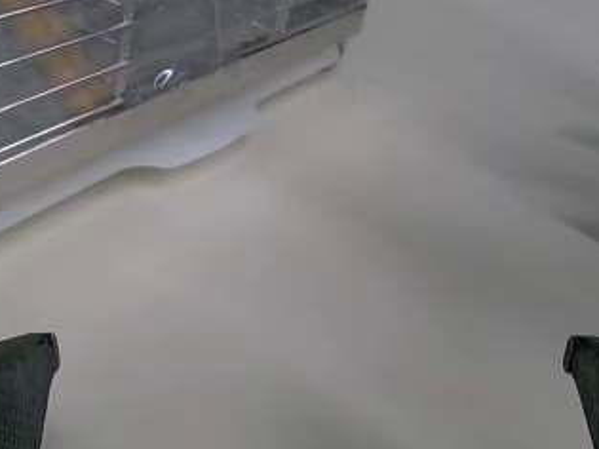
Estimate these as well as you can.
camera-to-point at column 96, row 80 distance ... 7.6 in
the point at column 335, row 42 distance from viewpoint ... 11.4 in
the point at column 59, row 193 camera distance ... 7.7 in
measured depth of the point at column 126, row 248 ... 7.7 in
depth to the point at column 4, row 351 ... 3.4 in
